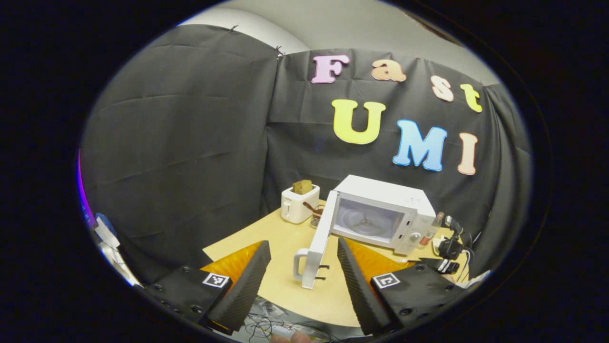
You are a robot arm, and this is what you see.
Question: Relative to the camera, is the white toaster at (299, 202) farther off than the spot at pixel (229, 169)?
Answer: no

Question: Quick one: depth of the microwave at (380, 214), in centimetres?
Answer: 74 cm

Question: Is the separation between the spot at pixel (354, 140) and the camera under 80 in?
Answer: yes

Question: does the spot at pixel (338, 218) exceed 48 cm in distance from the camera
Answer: yes

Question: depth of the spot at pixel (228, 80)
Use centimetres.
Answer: 71 cm

